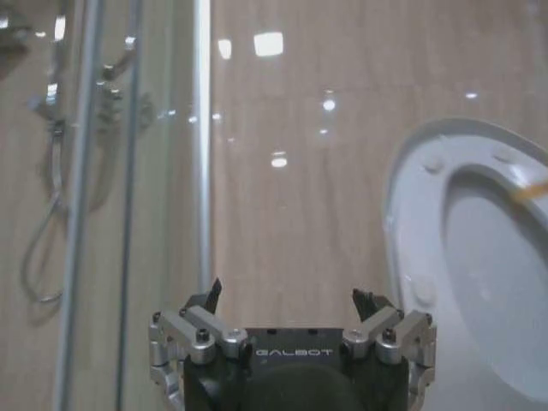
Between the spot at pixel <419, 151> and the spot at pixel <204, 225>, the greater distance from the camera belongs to the spot at pixel <204, 225>.
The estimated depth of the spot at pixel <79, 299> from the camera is 361 mm.
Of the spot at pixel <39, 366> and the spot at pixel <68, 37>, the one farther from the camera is the spot at pixel <68, 37>.
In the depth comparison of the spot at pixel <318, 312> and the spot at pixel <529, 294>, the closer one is the spot at pixel <529, 294>.
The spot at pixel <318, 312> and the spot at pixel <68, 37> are 1134 mm apart.
